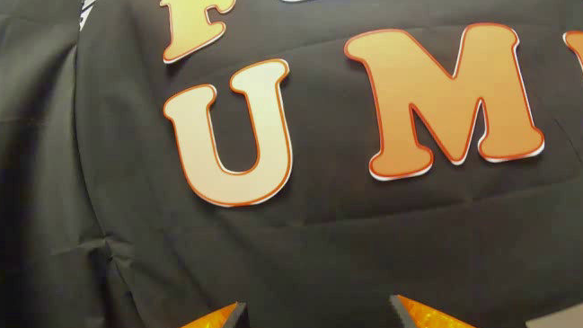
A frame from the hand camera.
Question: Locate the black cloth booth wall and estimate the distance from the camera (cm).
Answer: (316,230), 59 centimeters

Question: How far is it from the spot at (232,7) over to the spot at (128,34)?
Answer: 36 centimeters.

